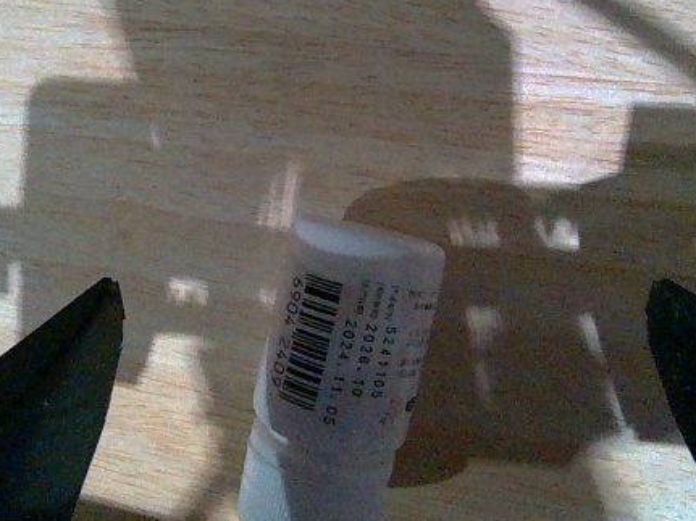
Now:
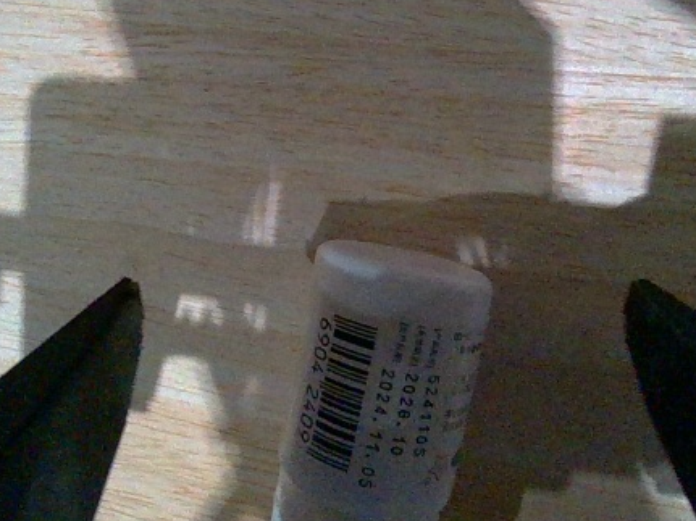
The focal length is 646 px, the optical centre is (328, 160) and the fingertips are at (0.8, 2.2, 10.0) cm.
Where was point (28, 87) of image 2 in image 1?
[31, 76]
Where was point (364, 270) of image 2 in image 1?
[332, 237]
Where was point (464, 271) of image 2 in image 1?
[420, 241]
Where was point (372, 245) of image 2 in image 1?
[341, 220]
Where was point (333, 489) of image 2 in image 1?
[301, 427]
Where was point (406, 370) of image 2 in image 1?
[366, 321]
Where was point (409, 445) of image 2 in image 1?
[368, 388]
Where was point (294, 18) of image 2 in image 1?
[277, 19]
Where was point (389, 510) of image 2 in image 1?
[350, 445]
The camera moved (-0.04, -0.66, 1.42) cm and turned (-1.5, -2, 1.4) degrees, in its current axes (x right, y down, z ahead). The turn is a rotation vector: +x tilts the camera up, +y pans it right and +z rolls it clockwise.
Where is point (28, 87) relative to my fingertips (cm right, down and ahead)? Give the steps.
In image 1: (31, 76)
Lens distortion: small
Without the rotation = (31, 76) rotated by (1.5, 2, -1.4) degrees = (55, 67)
Parallax in x = 55 - 28 = 27 px
Pixels from centre = 55 - 328 = -273 px
Depth = (focal length × move right - pixels from centre × move ahead) / parallax = (646 × (-0.04) - (-273) × 1.42) / 27 = (-25.84 - (-387.66)) / 27 = 361.82 / 27 = 13.4 cm
Right of the camera = (x - centre x) × depth / focal length = (28 - 328) × 13.4 / 646 = -6.2 cm
Down from the camera = (y - centre y) × depth / focal length = (87 - 160) × 13.4 / 646 = -1.5 cm
From the fingertips = (right, down, depth) - fingertips = (-6.2, -1.5, 13.4) - (0.8, 2.2, 10.0) = (-7.0, -3.7, 3.4) cm
Is that point where the fingertips would close? no
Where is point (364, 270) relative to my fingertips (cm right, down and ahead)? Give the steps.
In image 1: (332, 237)
Lens distortion: small
Without the rotation = (332, 237) rotated by (1.5, 2, -1.4) degrees = (356, 220)
Parallax in y = 220 - 270 = -50 px
Pixels from centre = 220 - 160 = 60 px
Depth = (focal length × move down - pixels from centre × move ahead) / parallax = (646 × (-0.66) - 60 × 1.42) / (-50) = (-426.36 - 85.2) / (-50) = -511.56 / (-50) = 10.2 cm
Right of the camera = (x - centre x) × depth / focal length = (364 - 328) × 10.2 / 646 = 0.6 cm
Down from the camera = (y - centre y) × depth / focal length = (270 - 160) × 10.2 / 646 = 1.7 cm
From the fingertips = (right, down, depth) - fingertips = (0.6, 1.7, 10.2) - (0.8, 2.2, 10.0) = (-0.2, -0.5, 0.2) cm
Is that point where the fingertips would close? yes
